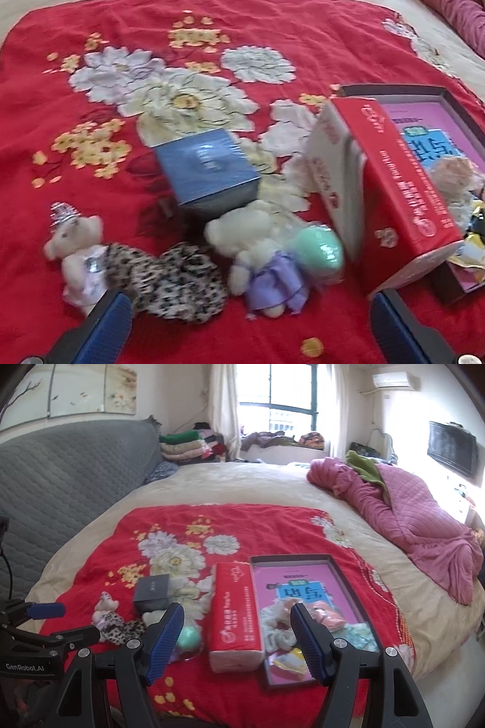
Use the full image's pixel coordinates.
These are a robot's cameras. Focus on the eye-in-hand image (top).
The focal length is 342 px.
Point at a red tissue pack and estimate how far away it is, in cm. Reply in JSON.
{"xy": [374, 189], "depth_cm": 27.4}
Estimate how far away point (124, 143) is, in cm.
36.7
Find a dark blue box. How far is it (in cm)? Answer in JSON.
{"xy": [207, 173], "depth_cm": 28.5}
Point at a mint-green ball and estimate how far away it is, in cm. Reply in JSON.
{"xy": [319, 253], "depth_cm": 27.2}
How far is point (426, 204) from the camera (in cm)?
26.6
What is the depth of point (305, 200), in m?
0.35
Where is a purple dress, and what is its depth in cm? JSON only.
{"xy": [265, 262], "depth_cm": 27.8}
